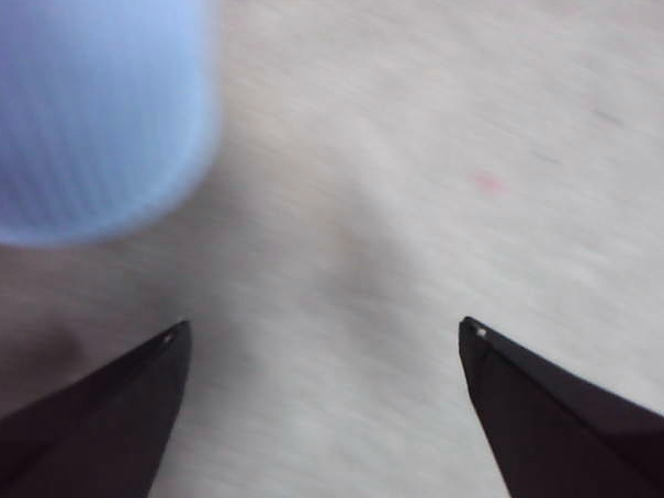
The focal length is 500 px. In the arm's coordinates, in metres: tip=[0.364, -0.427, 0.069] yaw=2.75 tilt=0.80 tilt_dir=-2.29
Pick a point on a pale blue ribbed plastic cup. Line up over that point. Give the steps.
Pale blue ribbed plastic cup: pixel (93, 131)
Where the gripper would land: (285, 360)
Offset right in the image ~ -0.062 m
Offset up in the image ~ 0.046 m
Image right, in the arm's axes = (cos(yaw), sin(yaw)) = (cos(2.75), sin(2.75)) = (-0.924, 0.382)
Image up, in the arm's axes = (-sin(yaw), cos(yaw)) = (-0.382, -0.924)
Move = offset right * image right + offset up * image up = -0.062 * (-0.924, 0.382) + 0.046 * (-0.382, -0.924) = (0.040, -0.066) m
New position = tip + move = (0.364, -0.427) + (0.040, -0.066) = (0.404, -0.493) m
Length of the move = sqrt(0.040**2 + (-0.066)**2) = 0.077 m
Lined up to begin with (within 0.02 m)? 0.077 >= 0.02, so no
